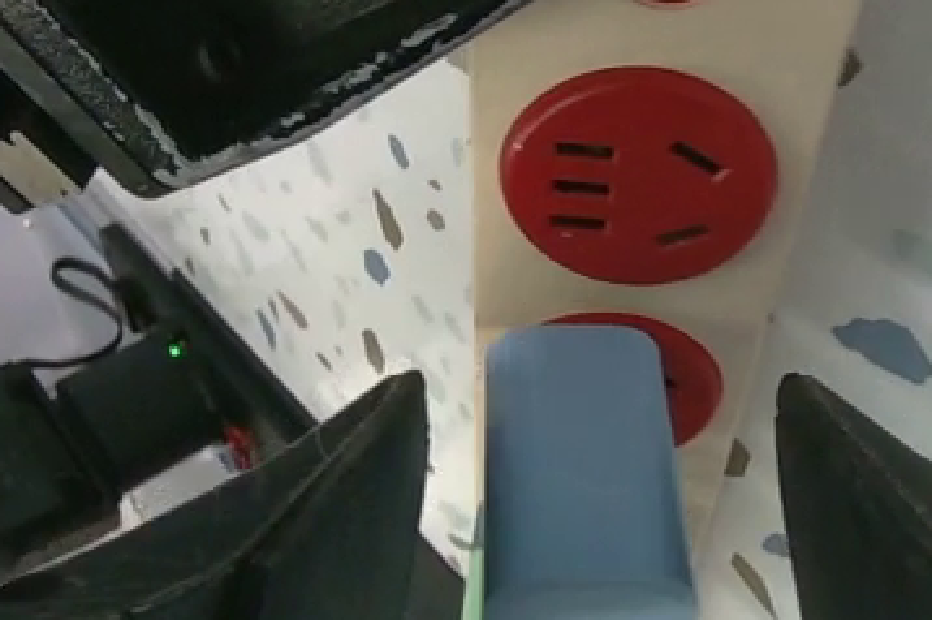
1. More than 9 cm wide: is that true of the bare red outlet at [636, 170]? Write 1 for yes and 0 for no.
0
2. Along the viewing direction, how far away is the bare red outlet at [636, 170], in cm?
13.3
